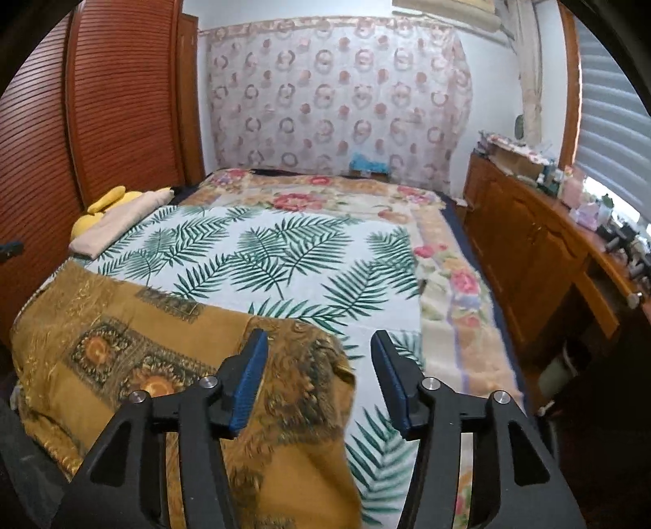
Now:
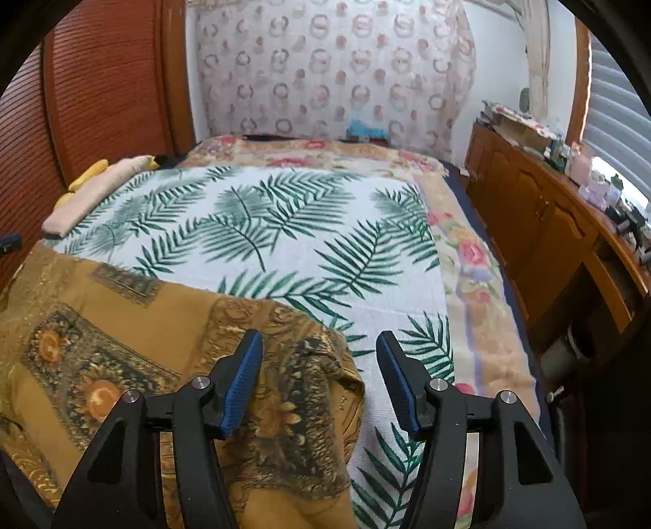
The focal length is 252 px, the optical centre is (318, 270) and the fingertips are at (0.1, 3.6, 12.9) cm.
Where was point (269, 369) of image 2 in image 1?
[291, 359]
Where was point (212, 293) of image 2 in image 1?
[245, 314]
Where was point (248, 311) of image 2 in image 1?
[276, 325]
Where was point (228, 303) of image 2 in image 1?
[260, 321]
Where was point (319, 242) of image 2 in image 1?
[324, 278]
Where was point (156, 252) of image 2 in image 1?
[192, 280]
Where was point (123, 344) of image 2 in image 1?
[173, 350]
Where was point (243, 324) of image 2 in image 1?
[272, 335]
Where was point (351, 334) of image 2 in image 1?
[347, 345]
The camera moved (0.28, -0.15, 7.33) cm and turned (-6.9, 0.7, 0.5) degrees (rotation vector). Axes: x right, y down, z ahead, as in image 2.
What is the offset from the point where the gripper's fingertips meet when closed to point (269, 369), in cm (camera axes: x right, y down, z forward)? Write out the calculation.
Same point in image 1: (291, 359)
Lens distortion: small
Without the rotation = (291, 359) rotated by (6.9, -0.7, -0.5) degrees = (289, 326)
Shift in y = 326 - 369 = -43 px
Pixels from centre = 326 - 270 = 56 px
Depth = (focal length * move down - pixels from centre * move ahead) / shift = (252 * (-0.15) - 56 * 7.33) / (-43) = (-37.8 - 410.48) / (-43) = -448.28 / (-43) = 10.4 cm
Right of the camera ~ -2.2 cm
Down from the camera ~ 4.4 cm
From the fingertips = (right, down, depth) - fingertips = (-2.2, 4.4, 10.4) - (0.1, 3.6, 12.9) = (-2.3, 0.8, -2.5) cm
Would the fingertips close on that exact spot? maybe
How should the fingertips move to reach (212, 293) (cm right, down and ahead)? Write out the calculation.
Same point in image 1: (245, 314)
Lens distortion: too large to triangulate
Depth by eye ~ 17.7 cm
Right of the camera ~ -8.0 cm
Down from the camera ~ 1.8 cm
From the fingertips = (right, down, depth) - fingertips = (-8.0, 1.8, 17.7) - (0.1, 3.6, 12.9) = (-8.1, -1.8, 4.8) cm
Would the fingertips close on that exact spot? no
